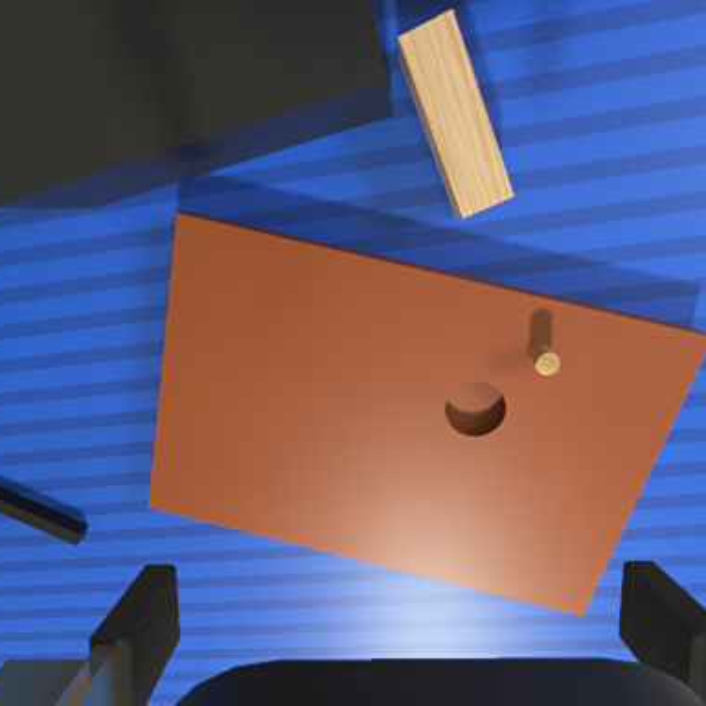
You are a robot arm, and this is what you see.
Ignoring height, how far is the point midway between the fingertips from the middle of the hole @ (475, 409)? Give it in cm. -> 3
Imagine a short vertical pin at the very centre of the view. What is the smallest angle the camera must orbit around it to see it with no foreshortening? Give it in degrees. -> 72
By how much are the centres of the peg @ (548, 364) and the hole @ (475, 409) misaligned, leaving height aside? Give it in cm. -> 3
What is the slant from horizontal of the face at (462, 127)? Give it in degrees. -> 0
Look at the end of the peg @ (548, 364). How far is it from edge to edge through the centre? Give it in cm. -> 1
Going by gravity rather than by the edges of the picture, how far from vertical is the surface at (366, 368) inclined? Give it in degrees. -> 90
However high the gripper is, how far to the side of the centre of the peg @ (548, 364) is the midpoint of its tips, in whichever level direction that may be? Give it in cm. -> 6
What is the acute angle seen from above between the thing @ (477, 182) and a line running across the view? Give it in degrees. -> 67
